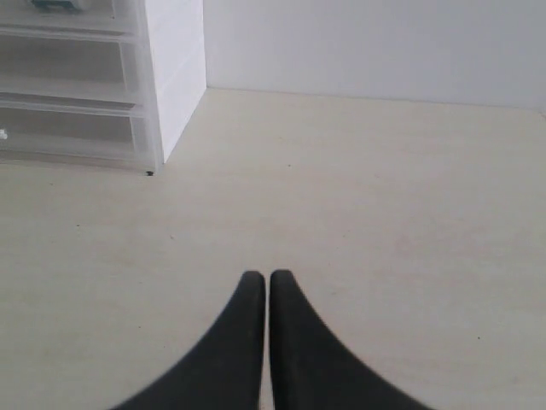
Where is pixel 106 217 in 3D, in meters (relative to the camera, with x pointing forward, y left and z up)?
(0.393, 0.154, -0.028)

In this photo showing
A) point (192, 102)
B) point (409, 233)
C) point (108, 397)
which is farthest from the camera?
point (192, 102)

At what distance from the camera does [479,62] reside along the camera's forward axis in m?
0.609

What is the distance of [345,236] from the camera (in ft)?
1.260

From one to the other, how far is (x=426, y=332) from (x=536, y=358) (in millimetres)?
72

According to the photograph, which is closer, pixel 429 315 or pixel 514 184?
pixel 429 315

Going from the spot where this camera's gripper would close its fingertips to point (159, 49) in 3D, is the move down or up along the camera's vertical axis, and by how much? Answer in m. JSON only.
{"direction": "up", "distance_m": 0.174}

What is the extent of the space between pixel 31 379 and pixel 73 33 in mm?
294

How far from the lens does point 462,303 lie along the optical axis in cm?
32.3

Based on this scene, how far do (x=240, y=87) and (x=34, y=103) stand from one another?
0.308 metres

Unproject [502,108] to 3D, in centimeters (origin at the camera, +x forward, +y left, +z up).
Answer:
(64.2, -34.8, 11.8)

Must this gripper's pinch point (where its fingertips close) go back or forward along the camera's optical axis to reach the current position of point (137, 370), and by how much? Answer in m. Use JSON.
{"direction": "forward", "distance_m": 0.148}

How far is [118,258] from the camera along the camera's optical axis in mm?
350

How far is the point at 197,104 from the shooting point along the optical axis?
24.13 inches

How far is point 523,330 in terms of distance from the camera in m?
0.304

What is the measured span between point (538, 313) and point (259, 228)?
0.752ft

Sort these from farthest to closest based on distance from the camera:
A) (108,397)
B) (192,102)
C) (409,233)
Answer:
(192,102), (409,233), (108,397)

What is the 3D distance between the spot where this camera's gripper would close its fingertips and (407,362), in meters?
0.202

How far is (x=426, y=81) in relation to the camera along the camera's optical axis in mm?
632

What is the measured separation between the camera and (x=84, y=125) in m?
0.450

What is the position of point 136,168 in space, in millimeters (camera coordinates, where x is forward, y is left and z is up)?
(465, 149, 20)

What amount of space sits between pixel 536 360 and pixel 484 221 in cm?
15.2

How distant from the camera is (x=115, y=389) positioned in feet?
0.843

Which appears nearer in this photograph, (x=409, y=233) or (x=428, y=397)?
(x=428, y=397)

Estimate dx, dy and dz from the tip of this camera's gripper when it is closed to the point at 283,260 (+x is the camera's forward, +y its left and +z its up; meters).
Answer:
(0.235, -0.011, -0.030)

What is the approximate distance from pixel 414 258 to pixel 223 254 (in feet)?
0.535

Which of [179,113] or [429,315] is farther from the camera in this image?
[179,113]
